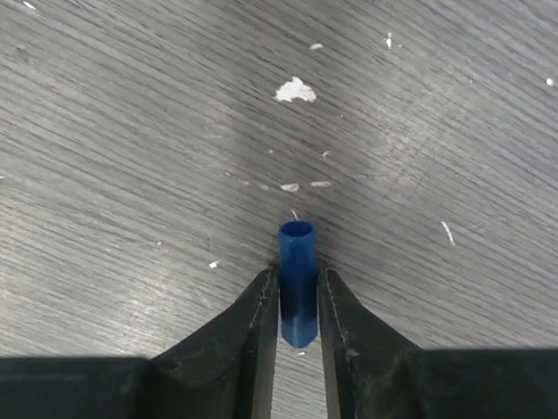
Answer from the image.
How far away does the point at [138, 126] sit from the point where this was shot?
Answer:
12.9 centimeters
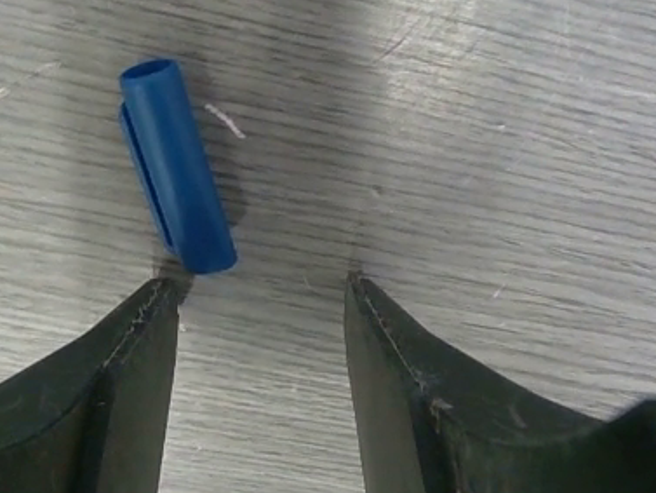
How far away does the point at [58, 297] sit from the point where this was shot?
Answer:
14.8 centimeters
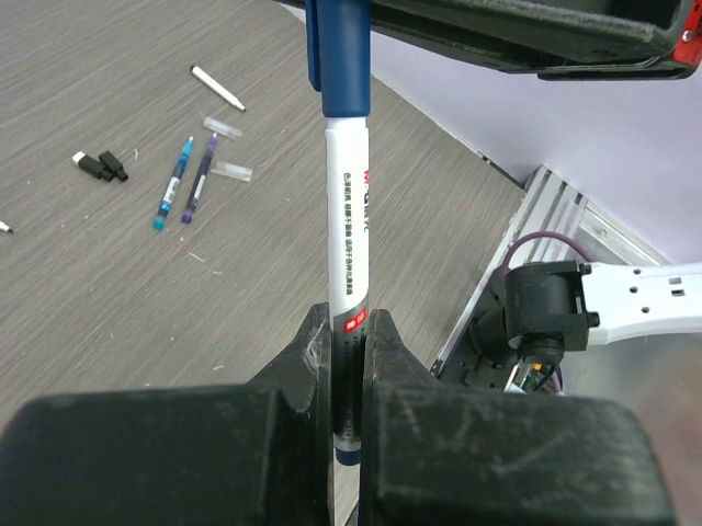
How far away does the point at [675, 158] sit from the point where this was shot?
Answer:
54.6 centimeters
